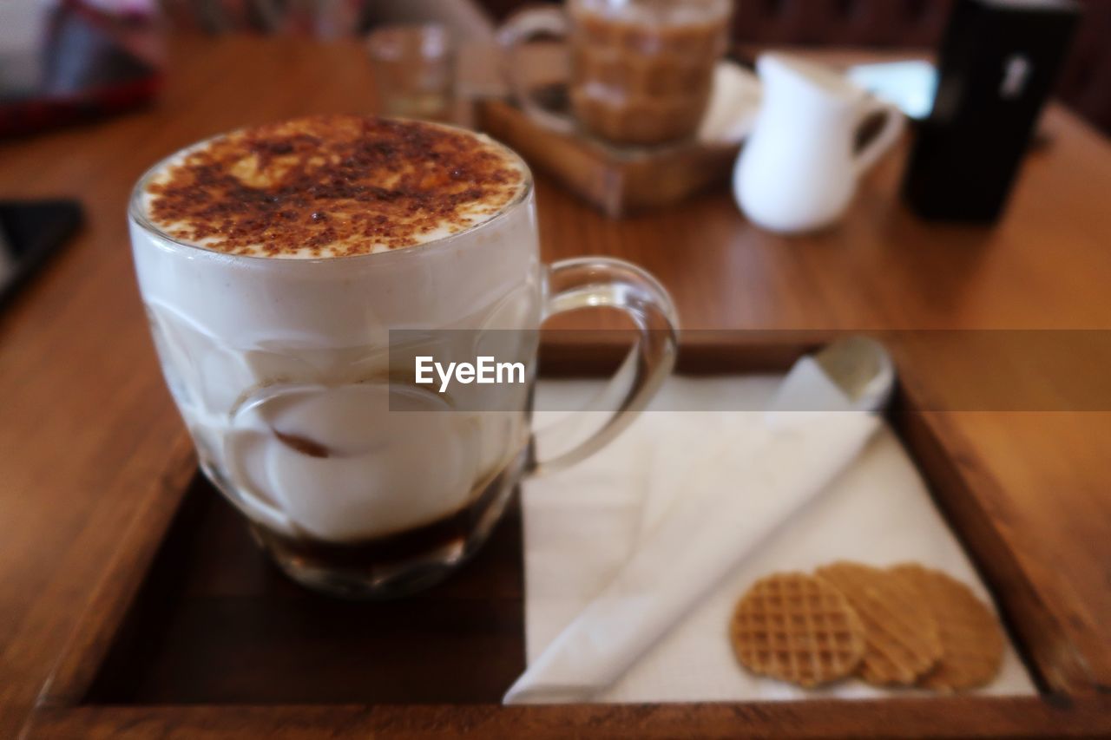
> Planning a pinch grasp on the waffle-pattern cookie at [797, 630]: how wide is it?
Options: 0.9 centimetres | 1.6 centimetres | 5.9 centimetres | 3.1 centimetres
3.1 centimetres
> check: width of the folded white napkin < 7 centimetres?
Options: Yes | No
No
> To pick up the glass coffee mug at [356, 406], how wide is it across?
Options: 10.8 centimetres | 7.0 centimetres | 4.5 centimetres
10.8 centimetres
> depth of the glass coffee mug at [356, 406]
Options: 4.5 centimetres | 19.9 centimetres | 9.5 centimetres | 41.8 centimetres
19.9 centimetres
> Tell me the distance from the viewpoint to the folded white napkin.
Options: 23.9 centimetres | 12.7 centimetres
23.9 centimetres
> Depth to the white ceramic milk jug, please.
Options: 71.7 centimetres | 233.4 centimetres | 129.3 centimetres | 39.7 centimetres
39.7 centimetres
